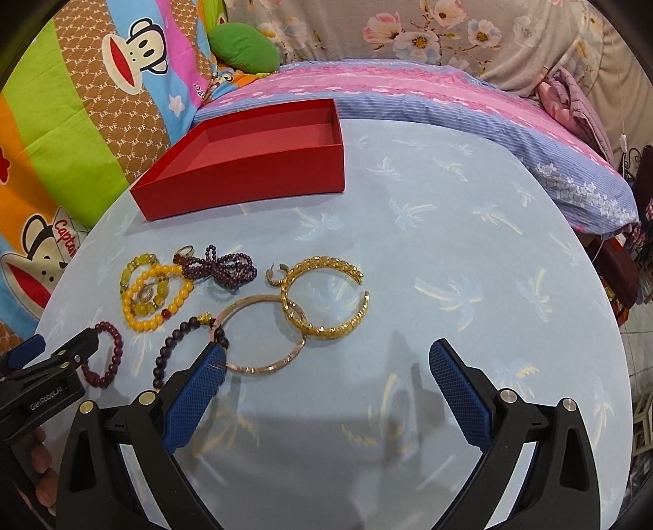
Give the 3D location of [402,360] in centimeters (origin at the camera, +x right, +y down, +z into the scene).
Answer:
(4.3, 5.0, 13.6)

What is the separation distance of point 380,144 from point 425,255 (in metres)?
0.212

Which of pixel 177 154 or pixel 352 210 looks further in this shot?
pixel 177 154

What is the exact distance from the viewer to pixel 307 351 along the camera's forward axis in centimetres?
14.5

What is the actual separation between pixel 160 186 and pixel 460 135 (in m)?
0.450

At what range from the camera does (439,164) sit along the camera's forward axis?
0.892 ft

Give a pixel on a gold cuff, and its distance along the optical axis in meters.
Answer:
[326,302], 0.164 meters

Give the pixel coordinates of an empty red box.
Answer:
(249, 167)

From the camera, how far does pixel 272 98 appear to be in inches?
17.54

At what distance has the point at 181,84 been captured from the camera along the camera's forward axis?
40.3 centimetres

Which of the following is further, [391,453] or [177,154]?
[177,154]

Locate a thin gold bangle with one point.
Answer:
(265, 338)

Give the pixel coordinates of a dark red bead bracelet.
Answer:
(107, 355)

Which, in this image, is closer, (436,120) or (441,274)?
(441,274)

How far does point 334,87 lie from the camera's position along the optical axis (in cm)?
48.3

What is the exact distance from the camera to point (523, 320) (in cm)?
13.8

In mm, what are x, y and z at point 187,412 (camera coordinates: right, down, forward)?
(-50, 49, 70)

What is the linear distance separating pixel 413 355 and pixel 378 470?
0.069m

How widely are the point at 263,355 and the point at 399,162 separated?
25.8cm

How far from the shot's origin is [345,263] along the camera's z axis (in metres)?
0.178

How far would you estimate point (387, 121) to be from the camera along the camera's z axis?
384 mm
